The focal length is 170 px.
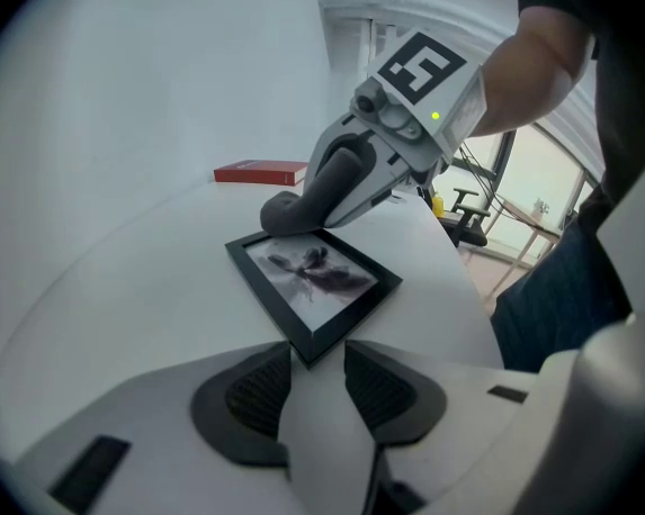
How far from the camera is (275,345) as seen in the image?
3.62 inches

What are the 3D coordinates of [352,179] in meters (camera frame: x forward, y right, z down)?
(0.150, 0.029, -0.073)

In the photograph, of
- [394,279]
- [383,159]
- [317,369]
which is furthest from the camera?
[394,279]

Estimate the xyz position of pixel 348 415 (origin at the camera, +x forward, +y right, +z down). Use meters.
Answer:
(0.077, 0.016, 0.093)

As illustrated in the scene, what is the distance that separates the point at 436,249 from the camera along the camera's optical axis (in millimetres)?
223

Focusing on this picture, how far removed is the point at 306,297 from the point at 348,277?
0.151 ft

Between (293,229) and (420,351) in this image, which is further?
(293,229)

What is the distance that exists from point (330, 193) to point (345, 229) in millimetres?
93

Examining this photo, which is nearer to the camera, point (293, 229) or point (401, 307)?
point (401, 307)

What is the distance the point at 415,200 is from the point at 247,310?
0.440 metres

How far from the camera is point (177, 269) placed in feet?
0.499

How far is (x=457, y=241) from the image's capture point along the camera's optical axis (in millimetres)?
1020

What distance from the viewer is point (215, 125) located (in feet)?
1.213

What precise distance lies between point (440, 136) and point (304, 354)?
17.0 centimetres

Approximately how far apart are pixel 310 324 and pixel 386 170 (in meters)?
0.143

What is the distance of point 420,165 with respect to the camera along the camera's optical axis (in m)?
0.118

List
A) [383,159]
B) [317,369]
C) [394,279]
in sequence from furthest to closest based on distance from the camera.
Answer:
[394,279]
[383,159]
[317,369]

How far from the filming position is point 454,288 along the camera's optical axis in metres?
0.163

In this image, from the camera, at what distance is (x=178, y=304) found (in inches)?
4.75

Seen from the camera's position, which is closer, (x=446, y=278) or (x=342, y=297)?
(x=342, y=297)

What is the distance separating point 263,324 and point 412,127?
195 mm

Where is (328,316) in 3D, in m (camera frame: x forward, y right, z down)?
(0.126, 0.004, 0.046)

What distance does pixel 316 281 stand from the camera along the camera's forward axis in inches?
6.01
